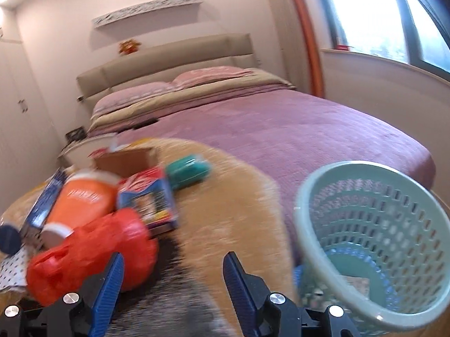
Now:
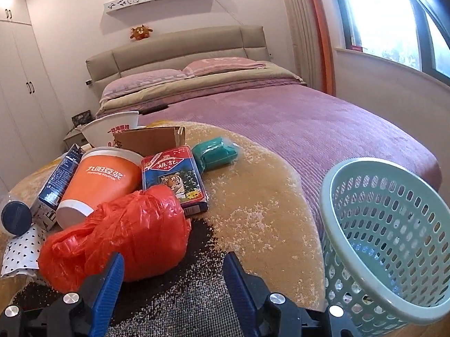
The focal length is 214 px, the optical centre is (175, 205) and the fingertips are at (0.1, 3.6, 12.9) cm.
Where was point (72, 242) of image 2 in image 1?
[52, 262]
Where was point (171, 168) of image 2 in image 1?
[144, 189]
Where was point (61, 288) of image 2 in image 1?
[46, 302]
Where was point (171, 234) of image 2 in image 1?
[134, 254]
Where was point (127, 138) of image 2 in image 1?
[104, 162]
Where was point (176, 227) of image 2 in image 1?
[139, 247]
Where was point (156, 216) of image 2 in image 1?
[119, 238]
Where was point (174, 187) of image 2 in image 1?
[144, 208]
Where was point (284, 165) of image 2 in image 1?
[256, 178]
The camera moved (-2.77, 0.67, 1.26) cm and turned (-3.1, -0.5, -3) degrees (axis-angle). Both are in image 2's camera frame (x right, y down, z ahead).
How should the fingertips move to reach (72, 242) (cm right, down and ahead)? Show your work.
Match in image 1: (52, 262)
Lens distortion: too large to triangulate
Depth ≈ 13.6 cm
Right of the camera ≈ -7.3 cm
Down from the camera ≈ 2.6 cm
Offset = (right, down, depth) − fingertips = (-7.3, 2.6, 13.6) − (0.1, 3.6, 12.9) = (-7.4, -1.0, 0.7) cm
Would closing now pinch that exact spot? no
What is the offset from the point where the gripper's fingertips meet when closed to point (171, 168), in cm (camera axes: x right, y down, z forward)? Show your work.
Match in image 1: (144, 189)
Lens distortion: small
Without the rotation = (144, 189) rotated by (3.1, 0.5, 3) degrees = (147, 176)
Shift in x = 147 − 171 = -24 px
Pixels from centre = 147 − 175 = -28 px
Depth = (focal length × move right − pixels from centre × move ahead) ÷ shift = (214 × (-2.77) − (-28) × 1.26) ÷ (-24) = (-592.78 − (-35.28)) ÷ (-24) = -557.5 ÷ (-24) = 23.2 cm
Right of the camera = (x − centre x) × depth ÷ focal length = (171 − 175) × 23.2 ÷ 214 = -0.4 cm
Down from the camera = (y − centre y) × depth ÷ focal length = (168 − 205) × 23.2 ÷ 214 = -4.0 cm
Offset = (right, down, depth) − fingertips = (-0.4, -4.0, 23.2) − (0.1, 3.6, 12.9) = (-0.5, -7.6, 10.3) cm
Would closing now pinch that exact spot? no
